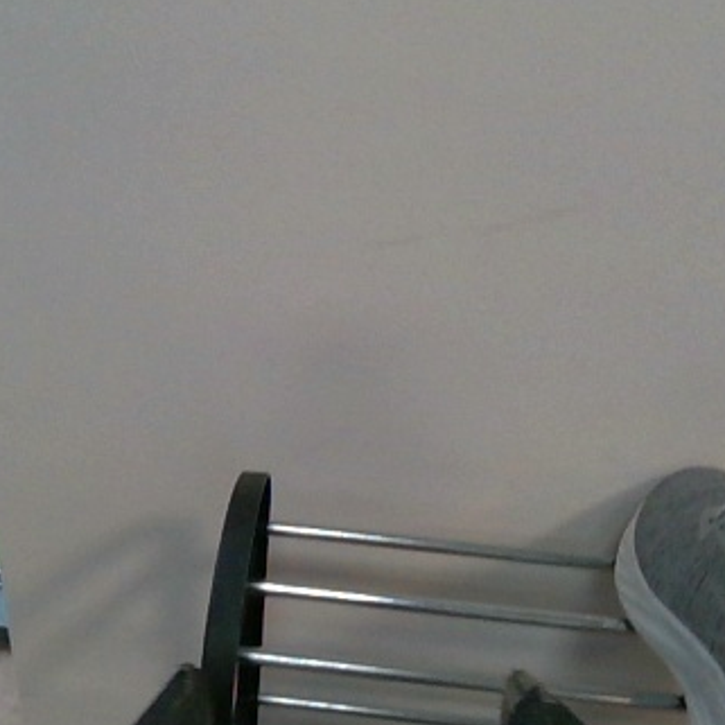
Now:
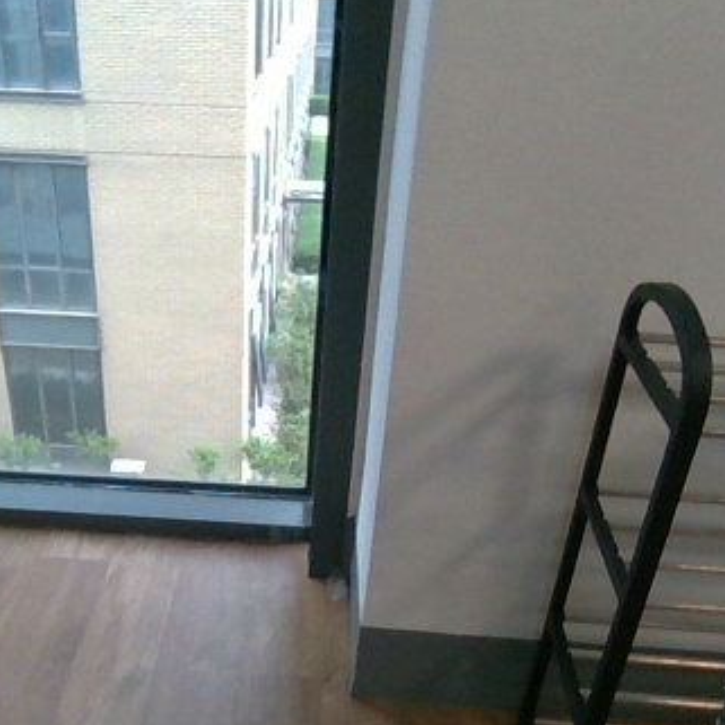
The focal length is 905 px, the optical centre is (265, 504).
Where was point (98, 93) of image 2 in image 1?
hidden
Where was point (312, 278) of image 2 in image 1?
hidden
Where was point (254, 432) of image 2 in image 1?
hidden
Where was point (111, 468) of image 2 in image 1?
hidden
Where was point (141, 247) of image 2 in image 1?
hidden
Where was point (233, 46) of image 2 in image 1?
hidden
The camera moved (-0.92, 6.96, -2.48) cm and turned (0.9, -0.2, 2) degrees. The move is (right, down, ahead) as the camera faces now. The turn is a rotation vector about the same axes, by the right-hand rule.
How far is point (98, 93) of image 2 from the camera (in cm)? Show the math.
In image 1: hidden, so can't triangulate
Estimated depth ~ 109.0 cm
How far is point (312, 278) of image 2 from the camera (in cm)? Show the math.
In image 1: hidden, so can't triangulate
Estimated depth ~ 118.6 cm
